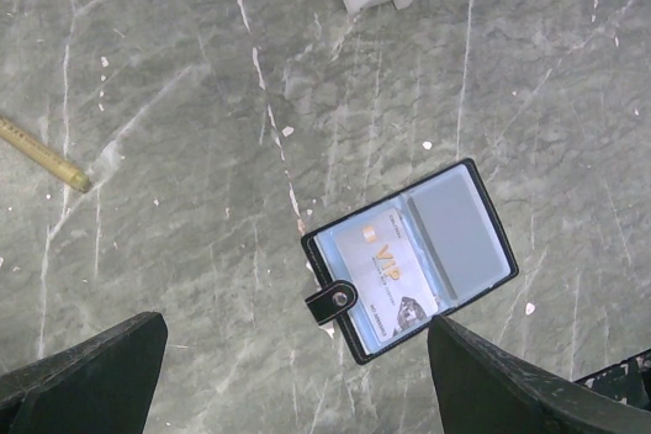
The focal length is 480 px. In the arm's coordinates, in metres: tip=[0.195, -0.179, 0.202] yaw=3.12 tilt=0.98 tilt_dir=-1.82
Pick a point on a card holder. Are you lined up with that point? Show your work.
Card holder: pixel (409, 258)
Where the gripper would land if lowered vertically: (234, 314)
Offset right in the picture ≈ 0.128 m
Offset up in the picture ≈ 0.041 m
Picture right, in the arm's axes = (cos(yaw), sin(yaw)) = (cos(3.12), sin(3.12)) = (-1.000, 0.022)
Picture up, in the arm's axes = (-sin(yaw), cos(yaw)) = (-0.022, -1.000)
Move = offset right × picture right + offset up × picture up = 0.128 × (-1.000, 0.022) + 0.041 × (-0.022, -1.000) = (-0.129, -0.038) m
Target = tip + move = (0.195, -0.179) + (-0.129, -0.038) = (0.066, -0.217) m
Length of the move = √((-0.129)² + (-0.038)²) = 0.134 m
Lined up (within 0.02 m)? 0.134 ≥ 0.02, so no
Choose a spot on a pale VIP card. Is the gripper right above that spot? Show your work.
Pale VIP card: pixel (387, 276)
Where the gripper would land if lowered vertically: (234, 314)
Offset right in the picture ≈ 0.109 m
Offset up in the picture ≈ 0.027 m
Picture right, in the arm's axes = (cos(yaw), sin(yaw)) = (cos(3.12), sin(3.12)) = (-1.000, 0.022)
Picture up, in the arm's axes = (-sin(yaw), cos(yaw)) = (-0.022, -1.000)
Move = offset right × picture right + offset up × picture up = 0.109 × (-1.000, 0.022) + 0.027 × (-0.022, -1.000) = (-0.110, -0.025) m
Target = tip + move = (0.195, -0.179) + (-0.110, -0.025) = (0.085, -0.204) m
Length of the move = √((-0.110)² + (-0.025)²) = 0.113 m
Lined up (within 0.02 m)? 0.113 ≥ 0.02, so no
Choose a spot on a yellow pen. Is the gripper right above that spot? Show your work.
Yellow pen: pixel (24, 141)
Where the gripper would land if lowered vertically: (234, 314)
Offset right in the picture ≈ -0.132 m
Offset up in the picture ≈ 0.107 m
Picture right, in the arm's axes = (cos(yaw), sin(yaw)) = (cos(3.12), sin(3.12)) = (-1.000, 0.022)
Picture up, in the arm's axes = (-sin(yaw), cos(yaw)) = (-0.022, -1.000)
Move = offset right × picture right + offset up × picture up = -0.132 × (-1.000, 0.022) + 0.107 × (-0.022, -1.000) = (0.130, -0.110) m
Target = tip + move = (0.195, -0.179) + (0.130, -0.110) = (0.325, -0.289) m
Length of the move = √(0.130² + (-0.110)²) = 0.170 m
Lined up (within 0.02 m)? 0.170 ≥ 0.02, so no
